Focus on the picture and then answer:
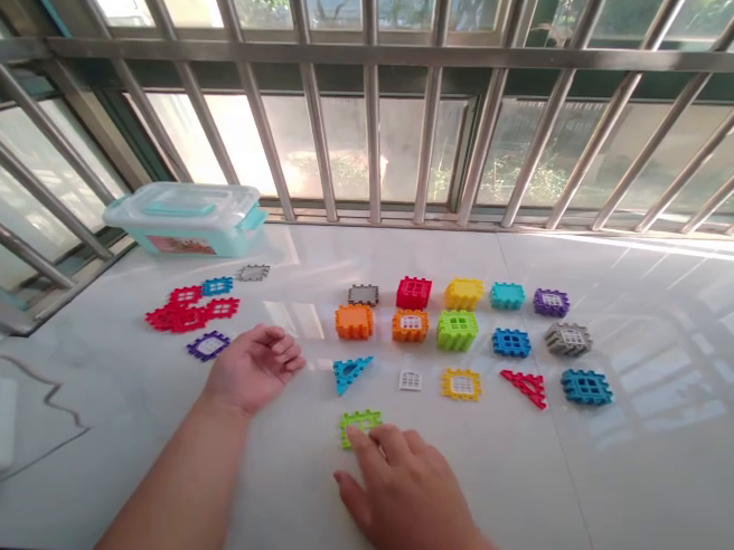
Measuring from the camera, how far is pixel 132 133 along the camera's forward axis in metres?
0.718

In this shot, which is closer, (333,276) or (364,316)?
(364,316)

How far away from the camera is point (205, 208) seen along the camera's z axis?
0.664 metres

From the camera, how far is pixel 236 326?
592 mm

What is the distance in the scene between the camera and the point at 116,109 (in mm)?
676

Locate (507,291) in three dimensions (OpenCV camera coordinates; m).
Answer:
(0.239, 0.035, 0.570)

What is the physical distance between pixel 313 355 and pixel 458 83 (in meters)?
0.642

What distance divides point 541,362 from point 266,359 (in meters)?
0.395

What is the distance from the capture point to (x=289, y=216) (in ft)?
2.639

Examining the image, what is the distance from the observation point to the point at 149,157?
30.42 inches

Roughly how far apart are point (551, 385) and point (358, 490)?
0.968 feet

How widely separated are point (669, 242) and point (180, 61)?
3.542ft

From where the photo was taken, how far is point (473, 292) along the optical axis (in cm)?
54.8

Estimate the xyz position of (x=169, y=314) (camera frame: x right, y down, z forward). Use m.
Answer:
(-0.320, 0.083, 0.605)

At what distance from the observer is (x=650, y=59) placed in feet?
1.408

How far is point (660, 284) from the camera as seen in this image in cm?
89.4

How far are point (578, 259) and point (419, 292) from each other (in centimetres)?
53.1

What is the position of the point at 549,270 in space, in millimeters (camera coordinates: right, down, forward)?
(486, -17, 880)

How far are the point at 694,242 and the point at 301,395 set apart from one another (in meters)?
0.951
